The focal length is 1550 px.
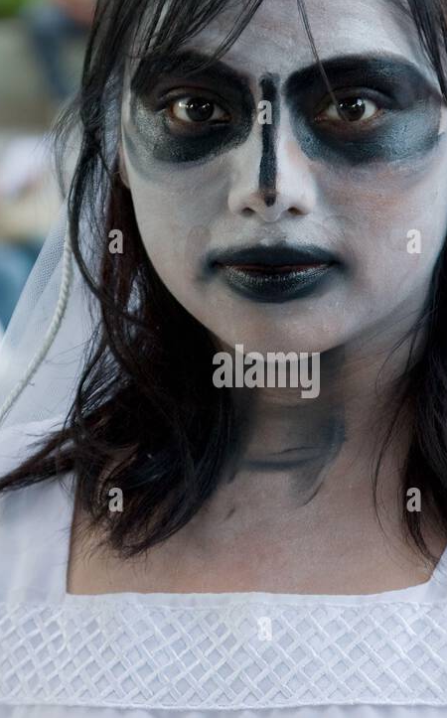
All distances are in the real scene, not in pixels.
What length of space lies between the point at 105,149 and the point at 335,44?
31 cm

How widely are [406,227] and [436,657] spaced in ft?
1.10

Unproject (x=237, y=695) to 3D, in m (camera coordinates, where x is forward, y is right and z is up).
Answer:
(1.21, 0.01, -0.27)

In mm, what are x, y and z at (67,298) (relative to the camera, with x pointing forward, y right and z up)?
(1486, -149, 58)

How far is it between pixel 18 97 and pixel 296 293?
8.65 meters

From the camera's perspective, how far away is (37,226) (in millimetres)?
5161

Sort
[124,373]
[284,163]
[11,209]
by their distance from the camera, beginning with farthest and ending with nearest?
[11,209]
[124,373]
[284,163]

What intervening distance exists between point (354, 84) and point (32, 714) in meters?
0.57

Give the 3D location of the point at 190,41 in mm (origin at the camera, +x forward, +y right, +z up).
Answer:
(1239, -26, 252)

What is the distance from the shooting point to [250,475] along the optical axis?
1.35 meters

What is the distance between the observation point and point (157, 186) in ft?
4.17

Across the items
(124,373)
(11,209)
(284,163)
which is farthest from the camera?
(11,209)

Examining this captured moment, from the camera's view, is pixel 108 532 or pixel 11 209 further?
pixel 11 209

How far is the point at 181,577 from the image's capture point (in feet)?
4.29

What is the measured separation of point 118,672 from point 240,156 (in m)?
0.43

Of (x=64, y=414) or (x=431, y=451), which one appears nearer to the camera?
(x=431, y=451)

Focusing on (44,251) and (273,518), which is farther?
(44,251)

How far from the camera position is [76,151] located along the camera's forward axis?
152cm

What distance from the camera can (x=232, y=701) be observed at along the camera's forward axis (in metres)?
1.21

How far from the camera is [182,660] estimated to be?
4.08 ft

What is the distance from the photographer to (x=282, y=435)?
4.40 feet

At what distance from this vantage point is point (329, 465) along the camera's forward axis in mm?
1316

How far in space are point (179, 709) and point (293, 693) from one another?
10 centimetres
